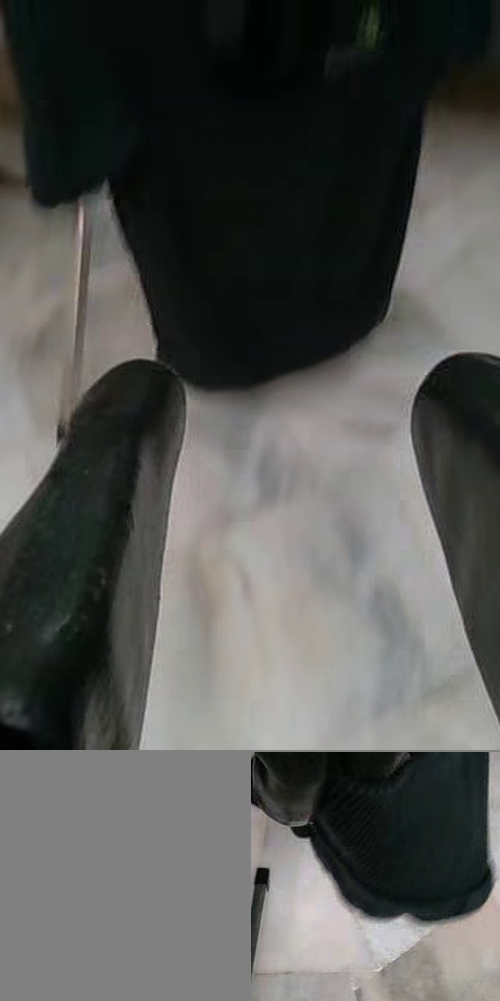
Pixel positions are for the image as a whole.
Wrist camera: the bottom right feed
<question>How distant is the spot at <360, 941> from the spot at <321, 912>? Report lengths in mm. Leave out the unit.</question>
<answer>81</answer>
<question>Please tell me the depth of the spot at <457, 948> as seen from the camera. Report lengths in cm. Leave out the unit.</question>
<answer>71.8</answer>
